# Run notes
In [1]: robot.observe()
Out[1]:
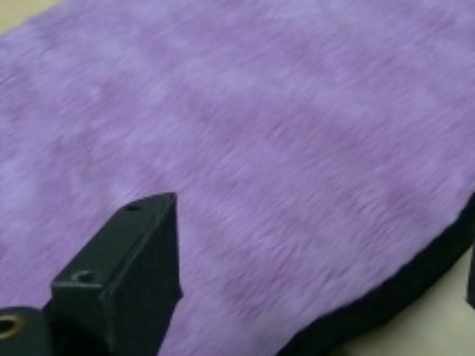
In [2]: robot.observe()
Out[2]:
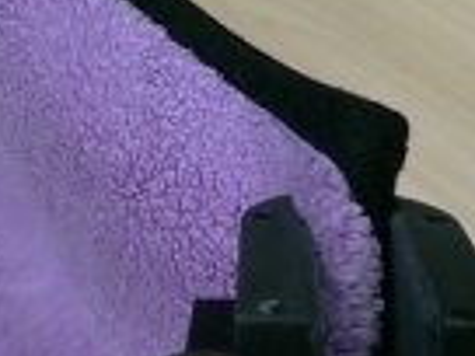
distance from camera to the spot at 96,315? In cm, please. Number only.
17.4
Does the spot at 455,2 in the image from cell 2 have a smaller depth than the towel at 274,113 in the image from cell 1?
no
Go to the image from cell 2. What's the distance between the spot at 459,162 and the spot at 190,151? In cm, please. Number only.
13.5
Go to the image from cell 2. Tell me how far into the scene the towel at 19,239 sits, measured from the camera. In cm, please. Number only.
20.5
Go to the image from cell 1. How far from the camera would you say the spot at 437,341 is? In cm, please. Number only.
13.5
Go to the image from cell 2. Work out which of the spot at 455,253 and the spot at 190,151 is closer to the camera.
spot at 455,253
